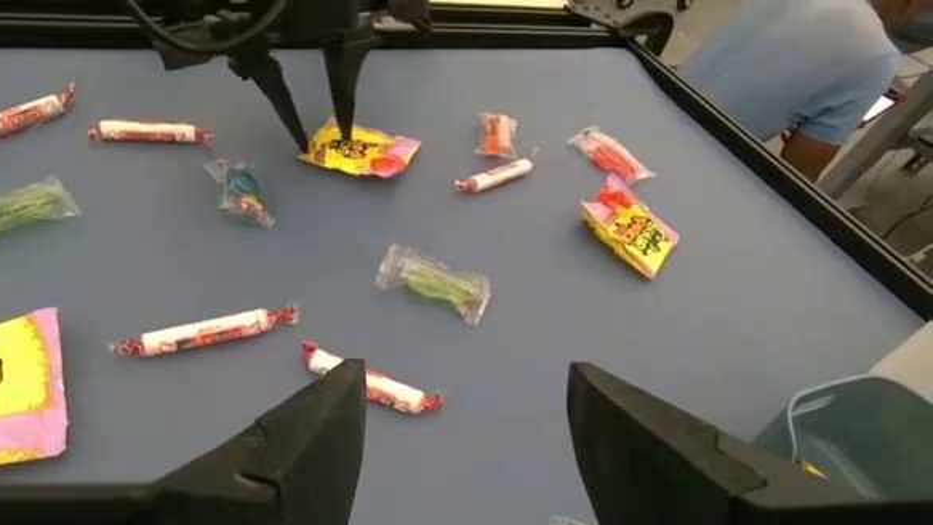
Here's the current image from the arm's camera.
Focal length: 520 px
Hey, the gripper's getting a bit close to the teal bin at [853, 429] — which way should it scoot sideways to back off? left
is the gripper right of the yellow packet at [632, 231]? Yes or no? no
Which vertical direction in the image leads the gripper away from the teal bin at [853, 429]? up
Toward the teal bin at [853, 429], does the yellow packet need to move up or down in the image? down
